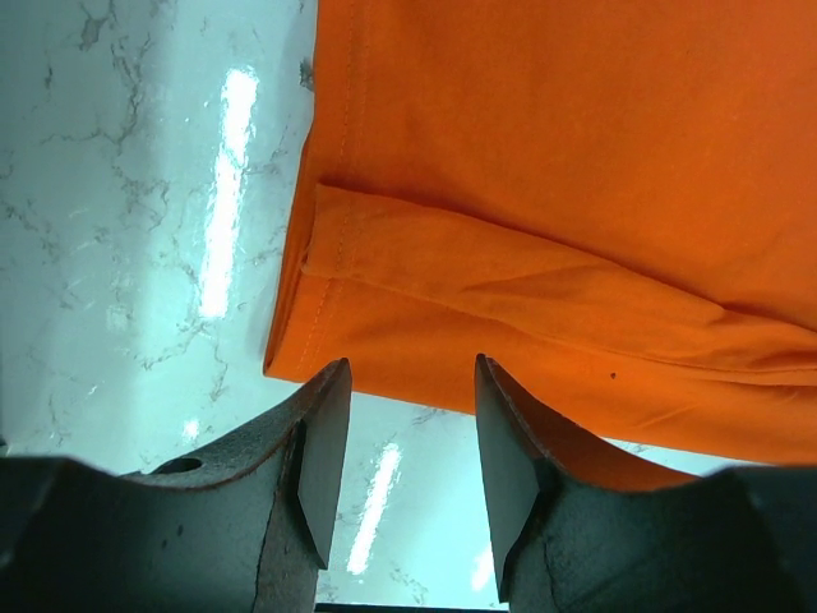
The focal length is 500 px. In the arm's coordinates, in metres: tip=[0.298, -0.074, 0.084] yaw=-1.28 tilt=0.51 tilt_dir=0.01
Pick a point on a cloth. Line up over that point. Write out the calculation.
Cloth: at (566, 190)
Where the gripper would land: (387, 294)
Error right in the picture ~ 0.077 m
Error up in the picture ~ 0.038 m
Picture right, in the arm's axes = (cos(yaw), sin(yaw)) = (cos(-1.28), sin(-1.28)) = (0.287, -0.958)
Picture up, in the arm's axes = (-sin(yaw), cos(yaw)) = (0.958, 0.287)
Move = error right * picture right + error up * picture up = 0.077 * (0.287, -0.958) + 0.038 * (0.958, 0.287) = (0.059, -0.063) m
Goal = tip + move = (0.298, -0.074) + (0.059, -0.063) = (0.357, -0.137) m
Distance to move = sqrt(0.059**2 + (-0.063)**2) = 0.086 m
Already lined up (within 0.02 m)? 0.086 >= 0.02, so no
